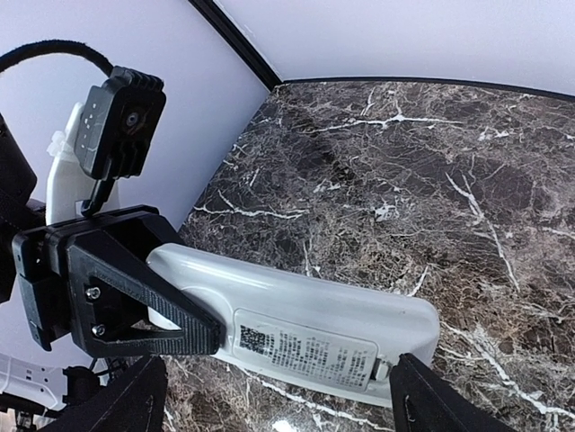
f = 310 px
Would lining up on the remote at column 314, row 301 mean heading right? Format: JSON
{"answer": true}
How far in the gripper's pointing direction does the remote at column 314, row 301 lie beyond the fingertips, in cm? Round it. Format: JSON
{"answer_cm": 2}
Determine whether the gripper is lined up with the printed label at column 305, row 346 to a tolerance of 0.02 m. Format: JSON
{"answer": true}
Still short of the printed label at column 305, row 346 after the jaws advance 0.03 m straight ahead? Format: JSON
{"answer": false}
